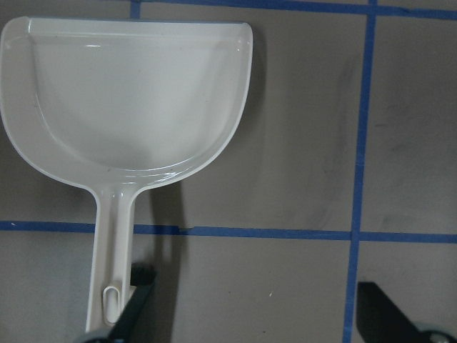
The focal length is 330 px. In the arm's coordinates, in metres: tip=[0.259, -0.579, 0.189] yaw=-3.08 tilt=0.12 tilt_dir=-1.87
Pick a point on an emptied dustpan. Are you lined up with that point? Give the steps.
Emptied dustpan: pixel (136, 101)
Spot straight below the gripper: (235, 228)
Offset right in the image ≈ -0.099 m
Offset up in the image ≈ 0.134 m
Image right, in the arm's axes = (cos(yaw), sin(yaw)) = (cos(-3.08), sin(-3.08)) = (-0.998, -0.062)
Image up, in the arm's axes = (-sin(yaw), cos(yaw)) = (0.062, -0.998)
Move = offset right × image right + offset up × image up = -0.099 × (-0.998, -0.062) + 0.134 × (0.062, -0.998) = (0.107, -0.128) m
New position = tip + move = (0.259, -0.579) + (0.107, -0.128) = (0.366, -0.707) m
Length of the move = √(0.107² + (-0.128)²) = 0.167 m
Lined up (within 0.02 m)? 0.167 ≥ 0.02, so no
